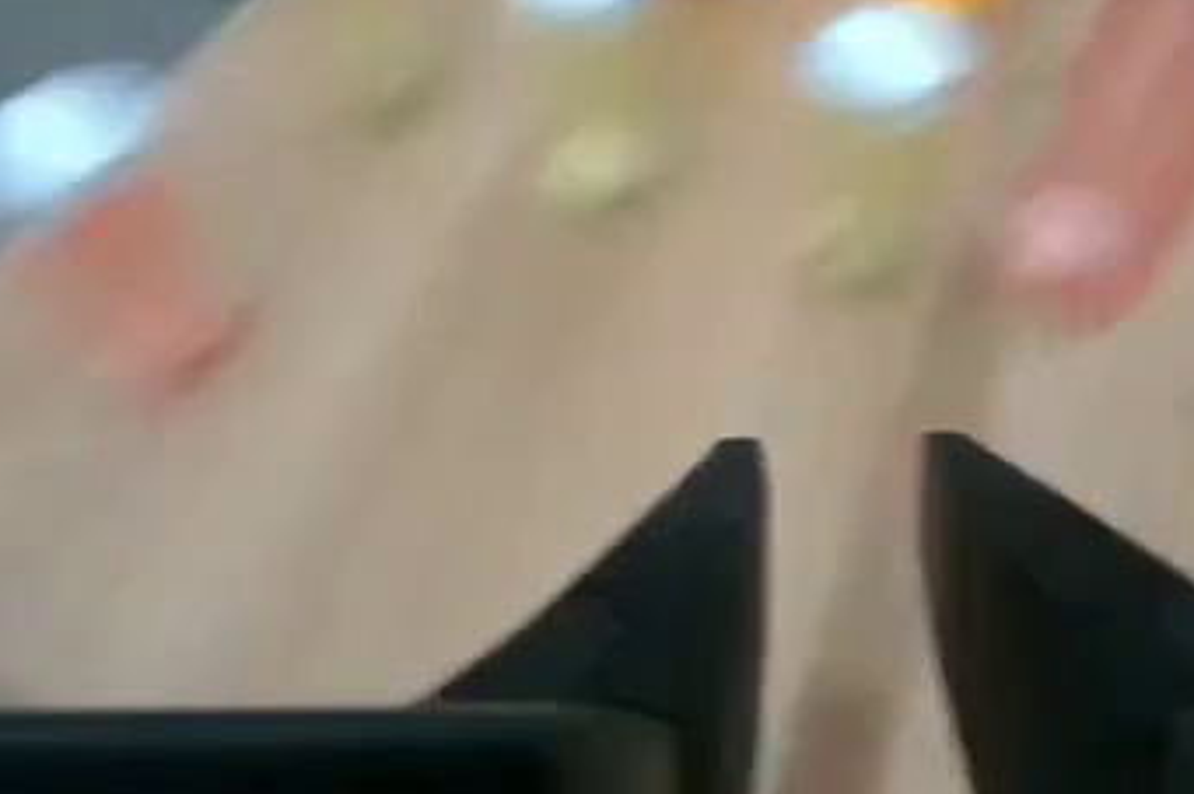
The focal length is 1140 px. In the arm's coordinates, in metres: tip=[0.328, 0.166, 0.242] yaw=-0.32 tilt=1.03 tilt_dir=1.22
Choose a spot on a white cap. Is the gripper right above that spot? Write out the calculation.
White cap: pixel (891, 57)
Going straight down, the gripper lands at: (775, 785)
Error right in the picture ≈ 0.020 m
Error up in the picture ≈ 0.109 m
Picture right, in the arm's axes = (cos(yaw), sin(yaw)) = (cos(-0.32), sin(-0.32)) = (0.949, -0.315)
Picture up, in the arm's axes = (-sin(yaw), cos(yaw)) = (0.315, 0.949)
Move = error right * picture right + error up * picture up = 0.020 * (0.949, -0.315) + 0.109 * (0.315, 0.949) = (0.053, 0.097) m
Target = tip + move = (0.328, 0.166) + (0.053, 0.097) = (0.381, 0.263) m
Length of the move = sqrt(0.053^2 + 0.097^2) = 0.111 m
Lined up (within 0.02 m)? 0.111 >= 0.02, so no
